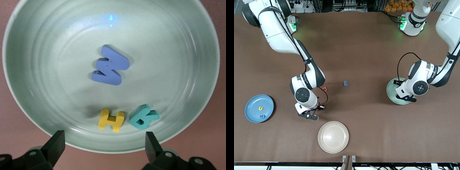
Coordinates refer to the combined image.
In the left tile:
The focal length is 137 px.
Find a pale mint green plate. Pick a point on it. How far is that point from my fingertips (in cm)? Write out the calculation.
Where the fingertips would meet: at (105, 138), depth ≈ 16.4 cm
Pale mint green plate: at (42, 71), depth ≈ 14.7 cm
Ahead = object depth - fingertip depth = 14.7 - 16.4 = -1.7 cm
Right of the fingertips ≈ -6.7 cm
Down from the fingertips ≈ -7.9 cm
Straight-line distance = √(ahead² + right² + down²) = √((-1.7)² + (-6.7)² + (-7.9)²) = 10.5 cm
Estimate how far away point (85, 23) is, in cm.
12.3
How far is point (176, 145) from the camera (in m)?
0.219
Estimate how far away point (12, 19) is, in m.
0.100
